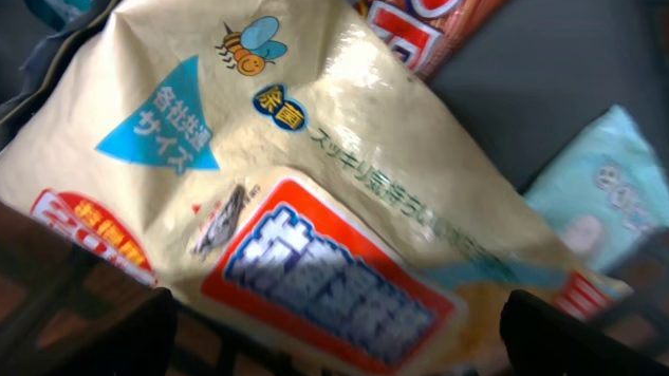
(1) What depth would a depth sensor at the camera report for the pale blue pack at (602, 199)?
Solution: 18.3 cm or so.
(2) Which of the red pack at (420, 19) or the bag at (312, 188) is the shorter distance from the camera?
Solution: The bag is in front.
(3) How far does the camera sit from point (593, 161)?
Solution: I'd say 17.9 cm.
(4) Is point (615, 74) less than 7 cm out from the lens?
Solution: No
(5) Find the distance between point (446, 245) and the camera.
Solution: I'd estimate 12.0 cm.
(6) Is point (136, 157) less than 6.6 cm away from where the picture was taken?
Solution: No
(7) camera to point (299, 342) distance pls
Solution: Roughly 11.7 cm from the viewpoint.
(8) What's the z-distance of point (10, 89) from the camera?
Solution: 13.5 cm.
